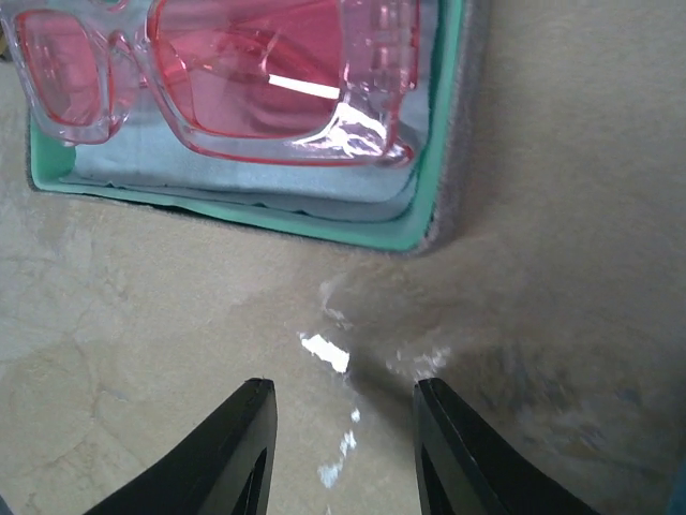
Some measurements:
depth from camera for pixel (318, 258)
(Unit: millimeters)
112 mm
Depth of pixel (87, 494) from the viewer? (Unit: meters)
0.178 m
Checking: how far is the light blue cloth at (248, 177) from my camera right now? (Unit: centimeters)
11.6 cm
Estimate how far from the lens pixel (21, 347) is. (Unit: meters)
0.203 m
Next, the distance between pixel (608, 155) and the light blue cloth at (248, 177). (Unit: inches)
3.3 in
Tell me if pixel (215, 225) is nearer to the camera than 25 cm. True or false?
true
